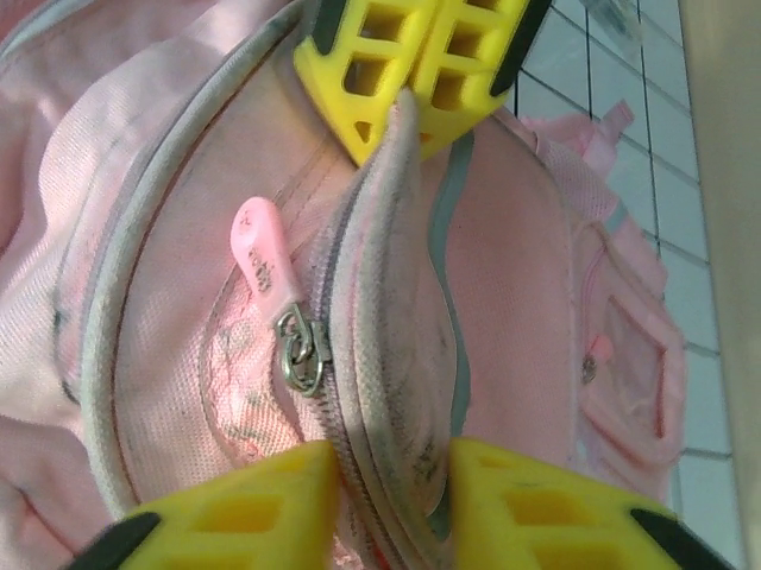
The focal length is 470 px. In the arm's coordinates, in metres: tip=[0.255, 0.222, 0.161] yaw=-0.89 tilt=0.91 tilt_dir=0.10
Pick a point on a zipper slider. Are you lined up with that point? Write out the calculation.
Zipper slider: pixel (303, 344)
Where the gripper would land if lowered straight down: (390, 463)
Error right in the image: about -0.019 m
Error up in the image: about 0.022 m
Image right, in the arm's axes = (cos(yaw), sin(yaw)) = (cos(-0.89), sin(-0.89)) = (0.629, -0.777)
Image up, in the arm's axes = (-sin(yaw), cos(yaw)) = (0.777, 0.629)
Move = error right * image right + error up * image up = -0.019 * (0.629, -0.777) + 0.022 * (0.777, 0.629) = (0.005, 0.029) m
Target = tip + move = (0.255, 0.222) + (0.005, 0.029) = (0.260, 0.251) m
Length of the move = sqrt(0.005^2 + 0.029^2) = 0.029 m
Lined up (within 0.02 m)? 0.029 >= 0.02, so no
